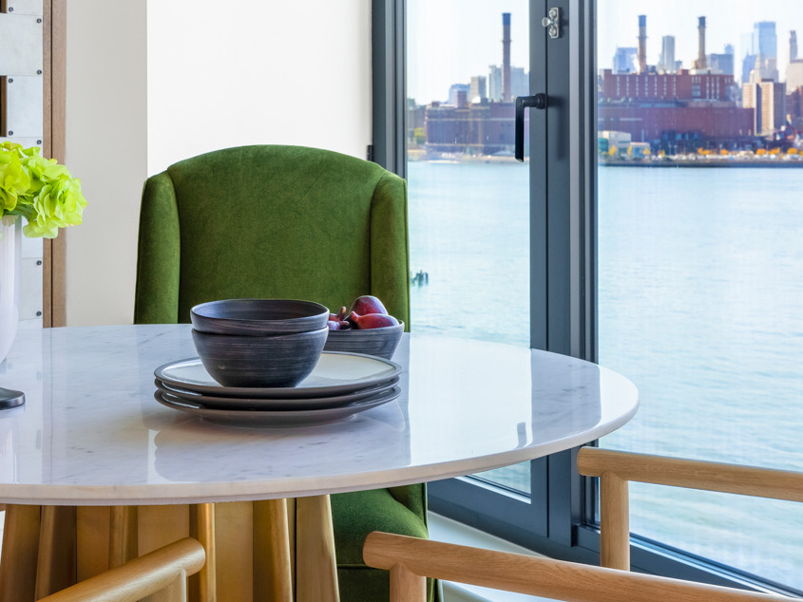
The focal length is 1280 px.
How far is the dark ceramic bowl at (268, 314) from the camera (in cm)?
146.2
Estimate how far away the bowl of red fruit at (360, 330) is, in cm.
161.3
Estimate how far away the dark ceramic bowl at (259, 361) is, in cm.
137.9
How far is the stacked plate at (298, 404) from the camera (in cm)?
138.4
